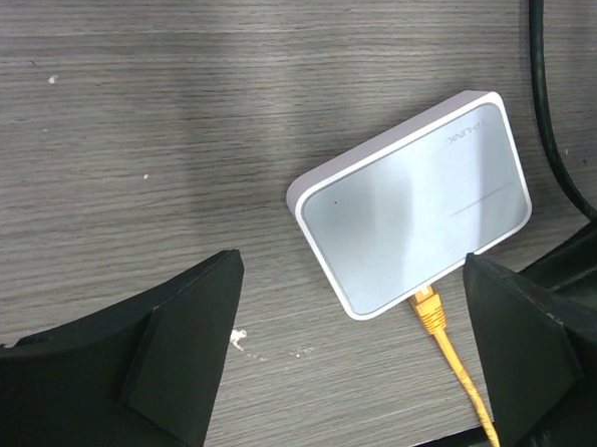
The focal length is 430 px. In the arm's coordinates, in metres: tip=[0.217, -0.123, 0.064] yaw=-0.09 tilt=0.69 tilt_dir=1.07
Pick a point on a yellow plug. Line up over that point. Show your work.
Yellow plug: pixel (425, 301)
Spot straight below the gripper: (325, 232)
Error right in the image ≈ 0.052 m
Error up in the image ≈ -0.043 m
Image right, in the arm's axes = (cos(yaw), sin(yaw)) = (cos(-0.09), sin(-0.09)) = (0.996, -0.090)
Image up, in the arm's axes = (-sin(yaw), cos(yaw)) = (0.090, 0.996)
Move = error right × image right + error up × image up = 0.052 × (0.996, -0.090) + (-0.043) × (0.090, 0.996) = (0.048, -0.048) m
Goal = tip + move = (0.217, -0.123) + (0.048, -0.048) = (0.265, -0.171) m
Distance to move = √(0.048² + (-0.048)²) = 0.068 m
Lined up before the move (within 0.02 m)? 0.068 ≥ 0.02, so no
